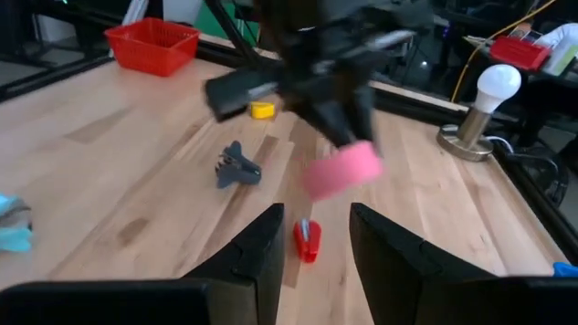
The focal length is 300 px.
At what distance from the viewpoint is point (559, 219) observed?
0.40 meters

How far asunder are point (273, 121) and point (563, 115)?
3.02m

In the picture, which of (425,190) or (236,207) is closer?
(236,207)

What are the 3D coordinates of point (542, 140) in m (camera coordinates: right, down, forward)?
(2.454, -0.216, 2.793)

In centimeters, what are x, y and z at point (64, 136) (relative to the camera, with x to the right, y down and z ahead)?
(-26.2, -3.0, 34.4)

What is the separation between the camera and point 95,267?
0.23 meters

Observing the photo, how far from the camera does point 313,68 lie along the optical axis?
20.4 cm

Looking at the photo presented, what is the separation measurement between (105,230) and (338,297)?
0.21m

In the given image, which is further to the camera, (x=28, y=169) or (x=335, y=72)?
(x=28, y=169)

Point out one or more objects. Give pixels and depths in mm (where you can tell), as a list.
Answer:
- red basket (152,44)
- roll (343,170): 189 mm

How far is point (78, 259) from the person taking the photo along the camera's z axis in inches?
9.08

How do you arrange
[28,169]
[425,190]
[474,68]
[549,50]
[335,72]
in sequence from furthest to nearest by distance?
[474,68] → [549,50] → [425,190] → [28,169] → [335,72]

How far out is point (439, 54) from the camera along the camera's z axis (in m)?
3.18

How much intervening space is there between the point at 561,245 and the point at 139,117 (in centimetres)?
58.2

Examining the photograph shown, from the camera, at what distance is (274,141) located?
0.43m

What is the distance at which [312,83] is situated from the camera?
0.666 feet

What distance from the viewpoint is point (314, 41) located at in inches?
8.03

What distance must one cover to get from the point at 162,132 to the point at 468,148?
0.50 metres
